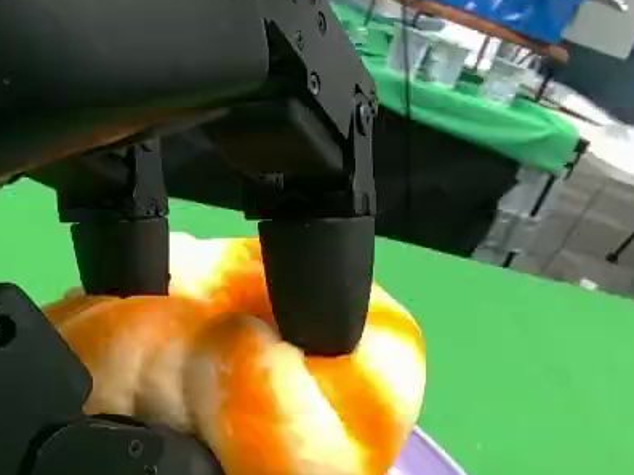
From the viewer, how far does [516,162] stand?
0.923m

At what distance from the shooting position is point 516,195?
952 millimetres

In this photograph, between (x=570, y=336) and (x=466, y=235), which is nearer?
(x=570, y=336)

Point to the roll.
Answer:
(256, 403)

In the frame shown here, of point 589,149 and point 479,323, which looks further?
point 589,149

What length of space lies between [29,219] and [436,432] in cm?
26.6

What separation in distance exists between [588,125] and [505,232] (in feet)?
1.548

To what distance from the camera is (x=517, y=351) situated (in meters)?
0.430

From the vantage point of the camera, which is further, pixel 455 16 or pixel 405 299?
pixel 455 16

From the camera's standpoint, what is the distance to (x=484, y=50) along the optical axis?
0.971 metres

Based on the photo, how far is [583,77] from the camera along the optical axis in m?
1.506

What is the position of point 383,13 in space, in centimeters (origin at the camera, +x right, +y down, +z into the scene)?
(13.0, -44.6, 127.6)

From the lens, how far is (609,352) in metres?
0.475

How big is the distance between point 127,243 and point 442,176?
2.660ft

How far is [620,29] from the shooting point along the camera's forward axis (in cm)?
114.5

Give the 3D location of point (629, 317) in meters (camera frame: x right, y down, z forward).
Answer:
(0.271, 0.070, 0.558)

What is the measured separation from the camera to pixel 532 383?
1.299 ft

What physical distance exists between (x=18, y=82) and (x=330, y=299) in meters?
0.080
